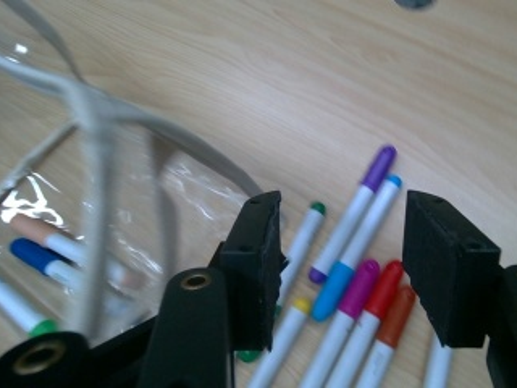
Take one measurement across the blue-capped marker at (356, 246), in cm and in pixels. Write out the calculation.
True size: about 13.3 cm
Edge pixels: (317, 319), (395, 175)
Size in pixels = sqrt((395 - 317)^2 + (319 - 175)^2) = 164 px
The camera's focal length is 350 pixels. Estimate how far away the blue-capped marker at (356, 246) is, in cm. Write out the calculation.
Distance = focal length * true size / size in pixels = 350 * 13.3 / 164 = 28.4 cm
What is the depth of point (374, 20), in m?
0.38
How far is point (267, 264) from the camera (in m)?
0.08
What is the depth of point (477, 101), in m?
0.34
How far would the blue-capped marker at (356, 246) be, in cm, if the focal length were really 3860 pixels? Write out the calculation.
Distance = focal length * true size / size in pixels = 3860 * 13.3 / 164 = 313.0 cm
